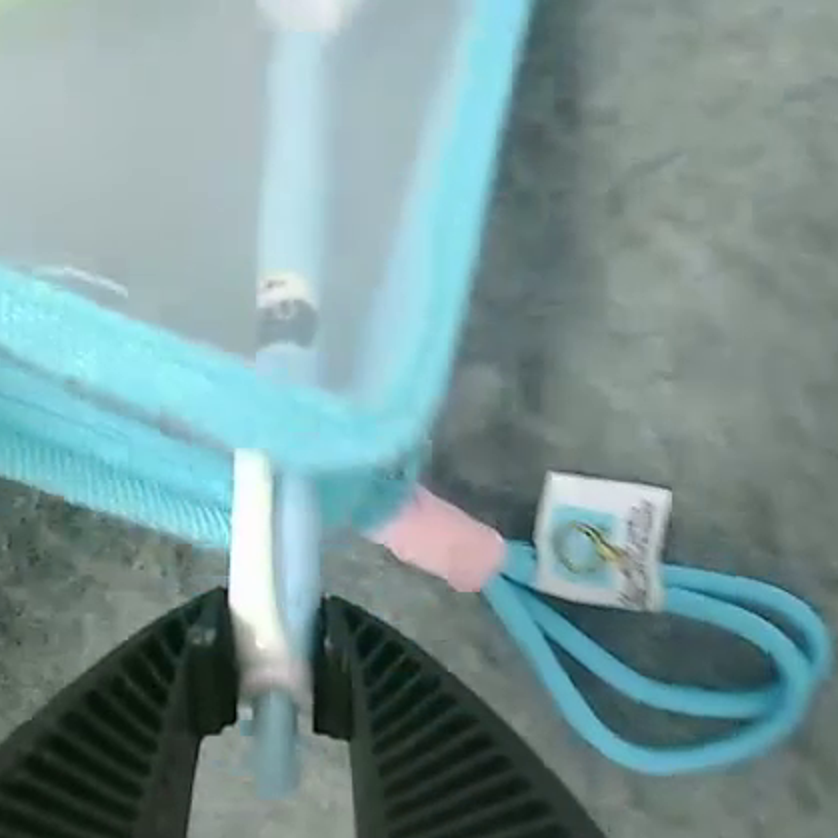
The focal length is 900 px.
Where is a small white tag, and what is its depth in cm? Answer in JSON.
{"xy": [603, 529], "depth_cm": 21.4}
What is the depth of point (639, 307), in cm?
21.9
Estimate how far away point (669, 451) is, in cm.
21.7
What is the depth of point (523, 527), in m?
0.21
